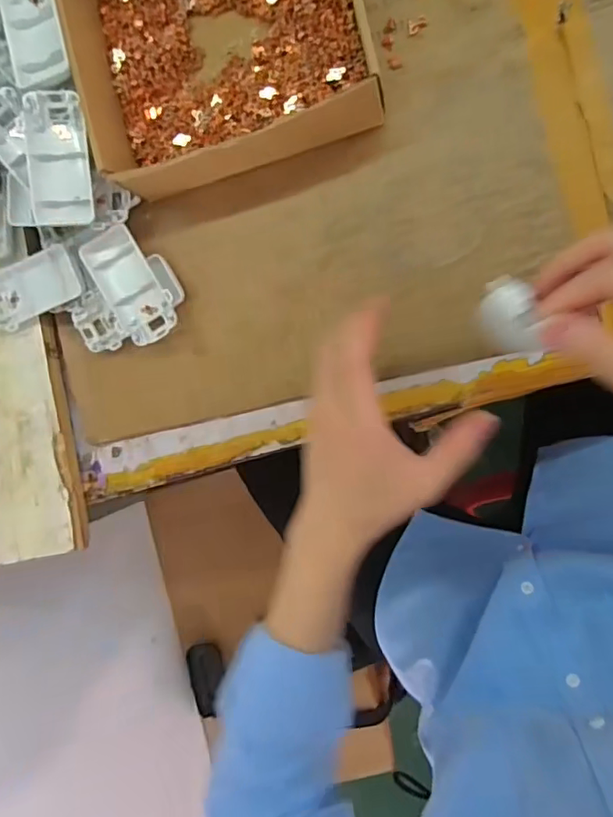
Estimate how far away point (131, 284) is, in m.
0.449
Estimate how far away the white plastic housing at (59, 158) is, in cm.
42.2
